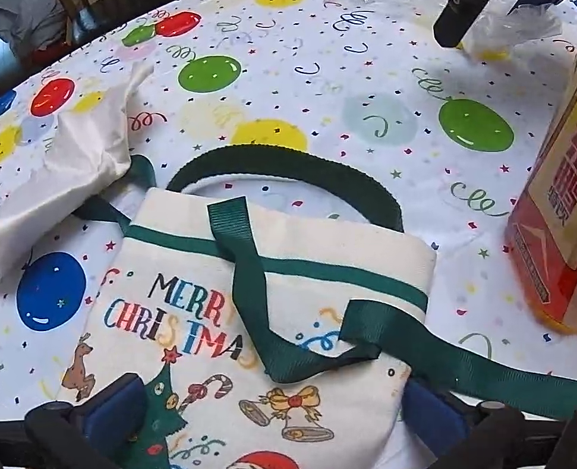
sensor-to-point at 438,54 distance (metres)	0.27
the point at 343,445 depth estimate (metres)	0.12
distance camera to the point at 151,163 (metres)	0.24
3D dist the point at 438,54 to the point at 217,399 (metres)	0.25
estimated depth of the point at 401,325 (metres)	0.14
d_depth(the point at 281,256, the point at 243,316) (metres)	0.02
the point at 217,399 distance from viewpoint (metres)	0.13
